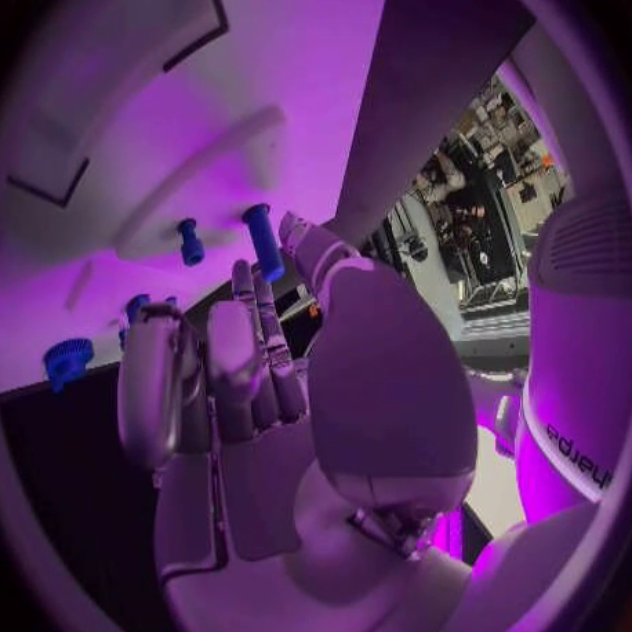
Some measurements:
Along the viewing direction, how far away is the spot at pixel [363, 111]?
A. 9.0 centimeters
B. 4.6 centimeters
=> A. 9.0 centimeters
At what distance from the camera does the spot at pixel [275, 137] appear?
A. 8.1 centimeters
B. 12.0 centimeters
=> A. 8.1 centimeters
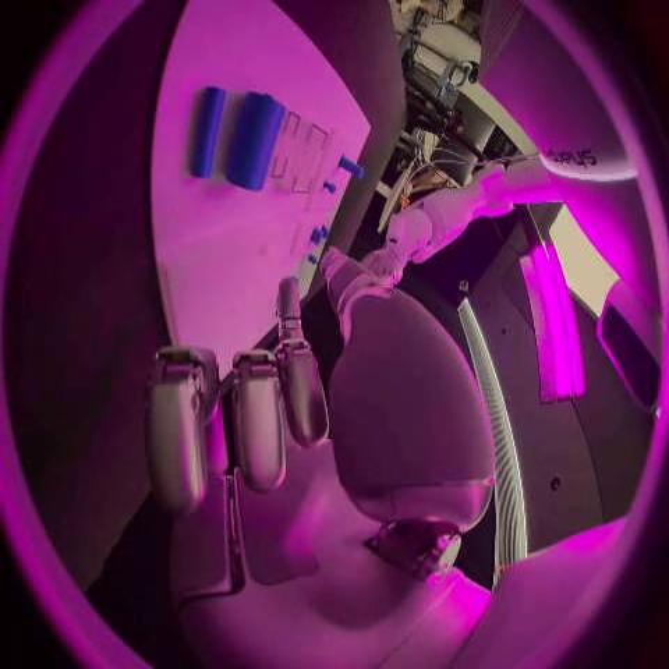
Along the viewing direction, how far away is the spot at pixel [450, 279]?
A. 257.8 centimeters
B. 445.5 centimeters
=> A. 257.8 centimeters
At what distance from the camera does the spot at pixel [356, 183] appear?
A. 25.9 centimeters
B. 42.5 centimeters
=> B. 42.5 centimeters
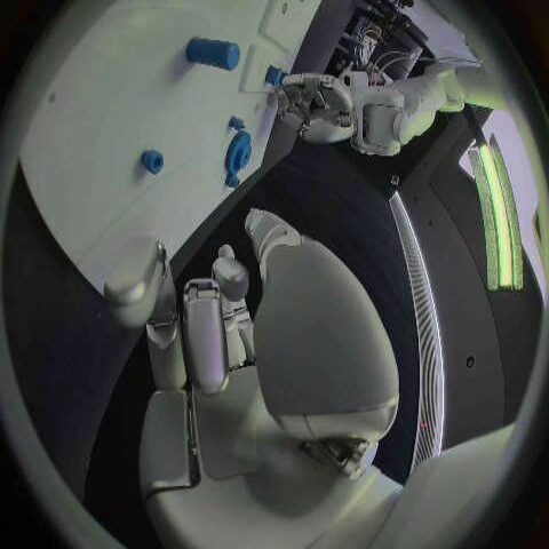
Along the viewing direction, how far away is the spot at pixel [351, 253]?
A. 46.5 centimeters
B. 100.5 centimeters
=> B. 100.5 centimeters
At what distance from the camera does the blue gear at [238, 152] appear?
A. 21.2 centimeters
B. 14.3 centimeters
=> A. 21.2 centimeters
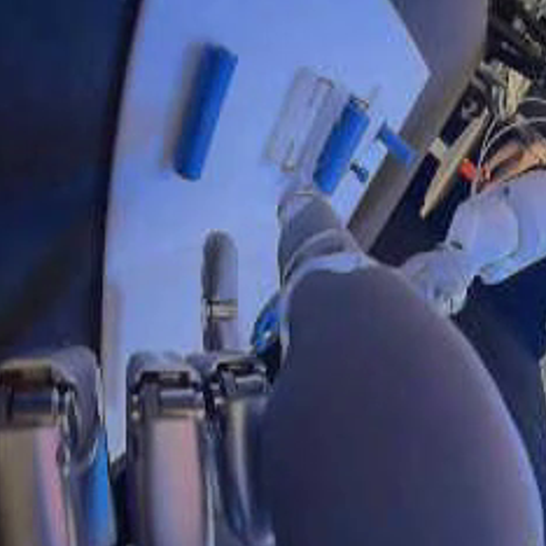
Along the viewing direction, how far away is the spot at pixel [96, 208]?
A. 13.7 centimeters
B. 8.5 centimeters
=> A. 13.7 centimeters
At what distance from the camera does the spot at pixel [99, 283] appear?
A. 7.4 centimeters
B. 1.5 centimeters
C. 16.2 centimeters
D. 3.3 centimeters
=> C. 16.2 centimeters
